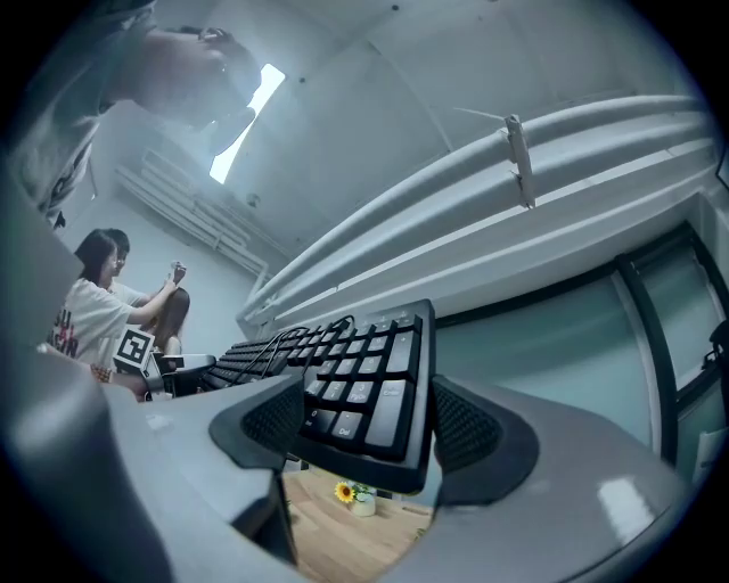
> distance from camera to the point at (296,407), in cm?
Roughly 7.8 cm from the viewpoint.
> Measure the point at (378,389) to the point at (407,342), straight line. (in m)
That's roughly 0.035 m.
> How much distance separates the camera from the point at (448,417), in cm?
It's about 6.8 cm away.
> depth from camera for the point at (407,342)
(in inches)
The camera is 4.2 in from the point at (407,342).
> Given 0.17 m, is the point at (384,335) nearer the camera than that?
Yes.
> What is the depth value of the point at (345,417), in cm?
The depth is 8.0 cm.
